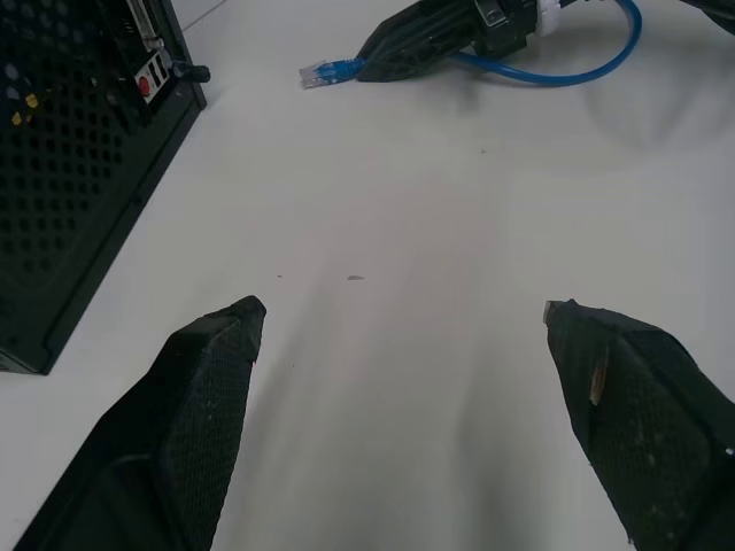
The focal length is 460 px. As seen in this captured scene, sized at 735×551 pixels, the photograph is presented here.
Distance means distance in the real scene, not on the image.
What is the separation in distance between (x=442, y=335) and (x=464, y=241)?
0.049m

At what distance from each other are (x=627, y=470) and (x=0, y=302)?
190 mm

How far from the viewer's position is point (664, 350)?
7.0 centimetres

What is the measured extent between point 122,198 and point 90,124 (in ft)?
0.120

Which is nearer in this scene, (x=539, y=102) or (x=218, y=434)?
(x=218, y=434)

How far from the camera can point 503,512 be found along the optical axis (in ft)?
0.445

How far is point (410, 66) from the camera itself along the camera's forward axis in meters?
0.267

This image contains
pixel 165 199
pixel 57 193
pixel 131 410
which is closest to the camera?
pixel 131 410

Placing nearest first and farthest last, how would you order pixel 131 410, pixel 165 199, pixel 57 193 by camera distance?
pixel 131 410 < pixel 57 193 < pixel 165 199

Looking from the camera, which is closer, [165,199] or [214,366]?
[214,366]

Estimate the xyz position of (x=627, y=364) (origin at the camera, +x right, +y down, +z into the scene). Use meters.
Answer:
(0.041, 0.014, 0.071)

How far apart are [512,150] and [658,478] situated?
0.197 metres

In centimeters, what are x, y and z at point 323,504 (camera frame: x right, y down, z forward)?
(-1.4, 7.1, 14.1)

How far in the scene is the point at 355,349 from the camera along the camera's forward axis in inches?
6.79

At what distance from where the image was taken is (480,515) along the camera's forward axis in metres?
0.136

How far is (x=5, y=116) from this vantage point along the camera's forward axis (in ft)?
0.500

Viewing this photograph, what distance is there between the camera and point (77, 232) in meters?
0.188

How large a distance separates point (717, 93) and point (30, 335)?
0.357 m

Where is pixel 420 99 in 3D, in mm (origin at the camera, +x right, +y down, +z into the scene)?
(31, -105, 264)

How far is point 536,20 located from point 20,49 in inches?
9.19

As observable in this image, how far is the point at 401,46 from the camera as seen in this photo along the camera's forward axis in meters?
0.259

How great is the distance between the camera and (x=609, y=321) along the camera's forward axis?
0.079 meters

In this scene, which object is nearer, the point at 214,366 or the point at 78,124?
the point at 214,366
